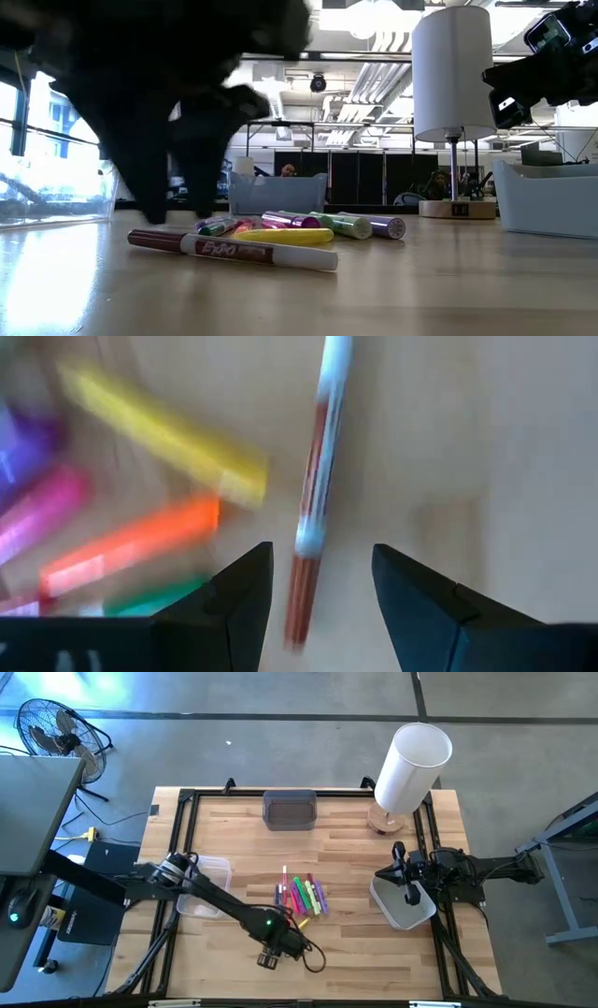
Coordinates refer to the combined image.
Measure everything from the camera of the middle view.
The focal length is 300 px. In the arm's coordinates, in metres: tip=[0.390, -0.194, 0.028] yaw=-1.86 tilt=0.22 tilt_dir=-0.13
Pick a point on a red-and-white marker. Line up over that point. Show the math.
Red-and-white marker: pixel (313, 523)
Where the gripper would land: (327, 548)
Error right in the picture ~ -0.005 m
Error up in the picture ~ 0.011 m
Picture right, in the arm's axes = (cos(yaw), sin(yaw)) = (cos(-1.86), sin(-1.86)) = (-0.285, -0.958)
Picture up, in the arm's axes = (-sin(yaw), cos(yaw)) = (0.958, -0.285)
Move = error right * picture right + error up * picture up = -0.005 * (-0.285, -0.958) + 0.011 * (0.958, -0.285) = (0.012, 0.002) m
Target = tip + move = (0.390, -0.194) + (0.012, 0.002) = (0.402, -0.192) m
Distance to move = sqrt(0.012**2 + 0.002**2) = 0.012 m
Already lined up (within 0.02 m)? 0.012 < 0.02, so yes
